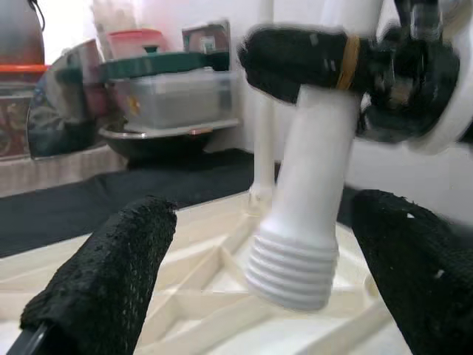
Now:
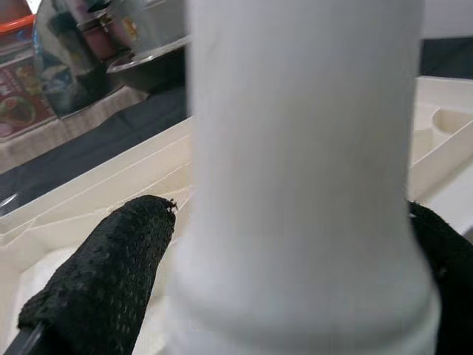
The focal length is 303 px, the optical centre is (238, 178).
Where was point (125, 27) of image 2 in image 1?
[128, 101]
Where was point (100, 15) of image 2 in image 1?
[108, 81]
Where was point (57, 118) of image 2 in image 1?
[30, 157]
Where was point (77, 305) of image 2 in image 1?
on the gripper
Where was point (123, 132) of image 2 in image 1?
[102, 200]
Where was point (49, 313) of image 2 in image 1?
on the gripper
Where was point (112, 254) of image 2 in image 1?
on the gripper
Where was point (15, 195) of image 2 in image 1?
out of view
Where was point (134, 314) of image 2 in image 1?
on the gripper
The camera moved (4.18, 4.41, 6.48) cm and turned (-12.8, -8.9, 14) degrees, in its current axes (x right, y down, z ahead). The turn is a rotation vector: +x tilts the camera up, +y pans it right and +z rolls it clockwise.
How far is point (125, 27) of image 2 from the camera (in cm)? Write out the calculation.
Match in image 1: (128, 101)
Lens distortion: small
With the camera's turn undone = (128, 101) rotated by (12.8, 8.9, -14) degrees = (149, 55)
Disparity in y = 55 - 27 = 28 px
Pixels from centre = 55 - 178 = -123 px
Depth = (focal length × move down - pixels from centre × move ahead) / disparity = (303 × 4.41 - (-123) × 6.48) / 28 = (1336.23 - (-797.04)) / 28 = 2133.27 / 28 = 76.2 cm
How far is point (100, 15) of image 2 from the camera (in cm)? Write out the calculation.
Match in image 1: (108, 81)
Lens distortion: small
With the camera's turn undone = (108, 81) rotated by (12.8, 8.9, -14) degrees = (124, 40)
Disparity in y = 40 - 15 = 25 px
Pixels from centre = 40 - 178 = -138 px
Depth = (focal length × move down - pixels from centre × move ahead) / disparity = (303 × 4.41 - (-138) × 6.48) / 25 = (1336.23 - (-894.24)) / 25 = 2230.47 / 25 = 89.2 cm
